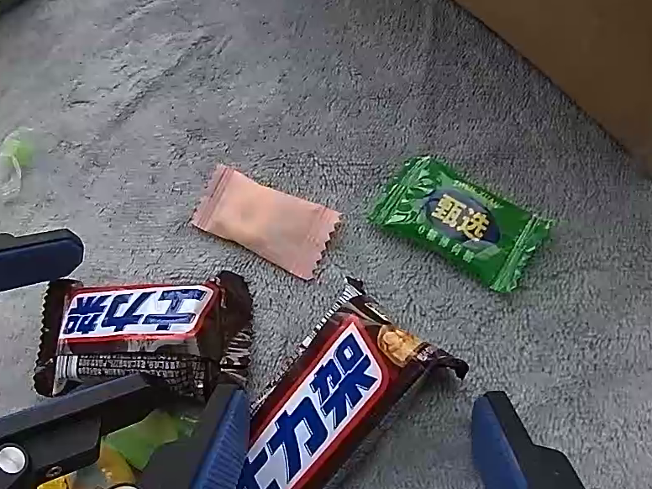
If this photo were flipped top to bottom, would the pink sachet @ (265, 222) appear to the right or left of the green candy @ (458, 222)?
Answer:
Left
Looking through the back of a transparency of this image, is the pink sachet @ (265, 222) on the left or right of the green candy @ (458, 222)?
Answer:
Right
